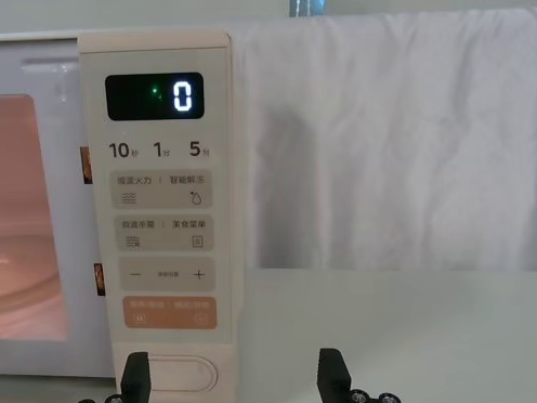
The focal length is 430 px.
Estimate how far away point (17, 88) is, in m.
0.234
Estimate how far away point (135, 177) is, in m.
0.244
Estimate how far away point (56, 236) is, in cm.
26.0
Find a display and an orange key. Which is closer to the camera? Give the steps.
Display: pixel (154, 96), depth: about 22.9 cm
Orange key: pixel (170, 313), depth: about 26.9 cm
Comparison: 22.9 < 26.9
Closer to the camera: display
